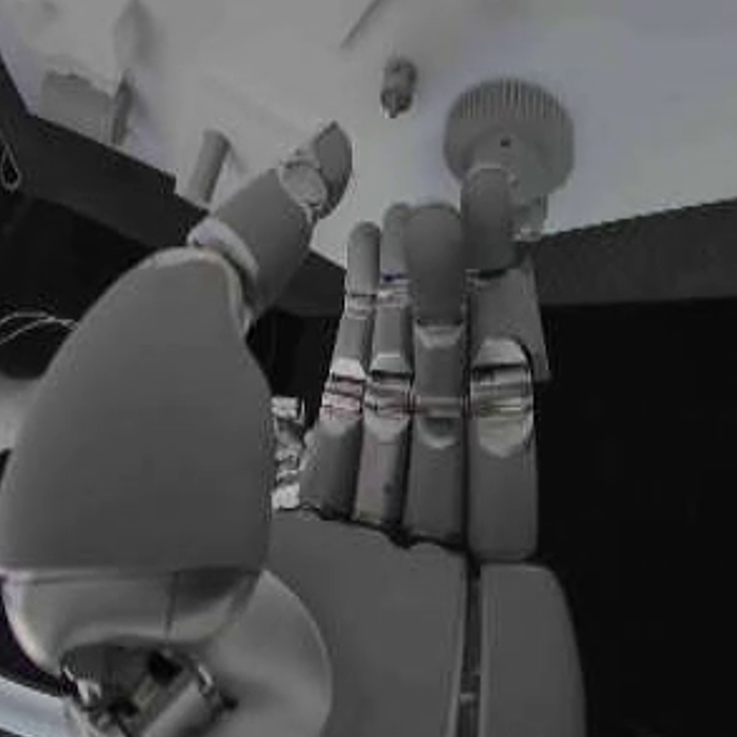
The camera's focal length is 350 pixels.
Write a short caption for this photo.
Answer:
Robot hand reaching towards a table
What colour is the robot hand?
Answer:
The robot hand is grey.
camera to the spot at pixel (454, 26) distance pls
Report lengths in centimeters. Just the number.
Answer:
9.9
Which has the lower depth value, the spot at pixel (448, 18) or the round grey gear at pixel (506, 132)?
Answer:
spot at pixel (448, 18)
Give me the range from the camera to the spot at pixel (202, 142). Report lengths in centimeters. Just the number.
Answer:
16.1
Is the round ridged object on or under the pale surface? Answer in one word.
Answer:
On
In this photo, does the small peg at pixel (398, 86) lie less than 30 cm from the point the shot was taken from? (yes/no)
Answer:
yes
